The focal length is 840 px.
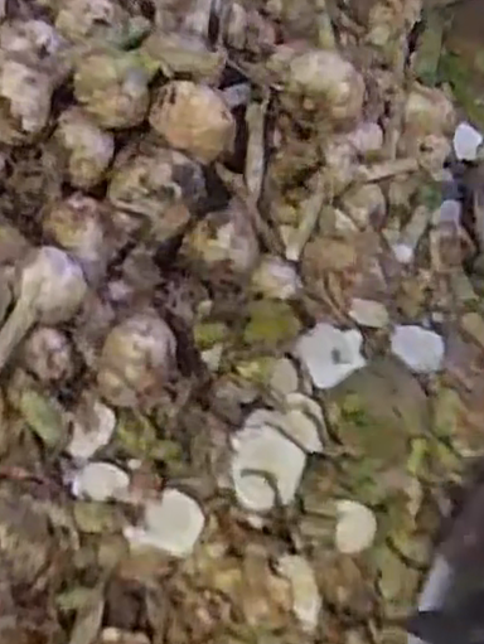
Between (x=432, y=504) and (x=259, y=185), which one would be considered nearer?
(x=432, y=504)

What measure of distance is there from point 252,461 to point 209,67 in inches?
9.39

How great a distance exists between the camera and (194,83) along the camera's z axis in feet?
1.695

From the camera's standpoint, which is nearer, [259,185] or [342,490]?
[342,490]

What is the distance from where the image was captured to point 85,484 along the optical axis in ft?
1.655

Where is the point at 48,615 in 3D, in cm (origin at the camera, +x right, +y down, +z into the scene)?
(-11.0, 16.6, 51.5)

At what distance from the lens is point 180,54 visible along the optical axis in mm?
494

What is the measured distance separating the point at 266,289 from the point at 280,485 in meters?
0.132

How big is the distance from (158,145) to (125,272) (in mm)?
83

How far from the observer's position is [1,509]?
0.503 metres

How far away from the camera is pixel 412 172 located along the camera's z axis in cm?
63.0

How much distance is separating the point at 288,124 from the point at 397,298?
0.150 metres

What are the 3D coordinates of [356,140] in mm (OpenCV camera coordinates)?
(87, -139, 631)

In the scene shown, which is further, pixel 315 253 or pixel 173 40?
pixel 315 253

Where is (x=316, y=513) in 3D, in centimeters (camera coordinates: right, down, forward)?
(4.6, 11.4, 51.9)

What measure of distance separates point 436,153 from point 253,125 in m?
0.176

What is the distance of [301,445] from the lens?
20.81 inches

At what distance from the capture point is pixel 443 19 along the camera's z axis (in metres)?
0.760

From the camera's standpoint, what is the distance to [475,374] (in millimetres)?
573

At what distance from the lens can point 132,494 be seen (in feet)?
1.690

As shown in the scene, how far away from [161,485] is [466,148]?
36.4 centimetres
